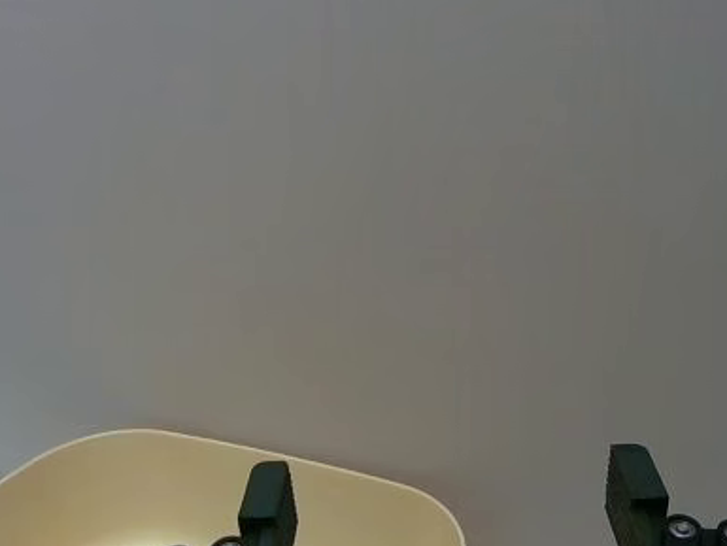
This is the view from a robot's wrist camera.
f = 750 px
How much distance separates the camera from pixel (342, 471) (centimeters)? Close to 37.8cm.
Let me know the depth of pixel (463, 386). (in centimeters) Roughly 33.2cm.
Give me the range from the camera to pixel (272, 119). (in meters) 0.324m, roughly.
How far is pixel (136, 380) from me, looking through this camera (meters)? It's roughly 0.427m from the lens.
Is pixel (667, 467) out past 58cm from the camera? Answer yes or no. no
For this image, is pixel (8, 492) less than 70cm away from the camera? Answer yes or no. yes
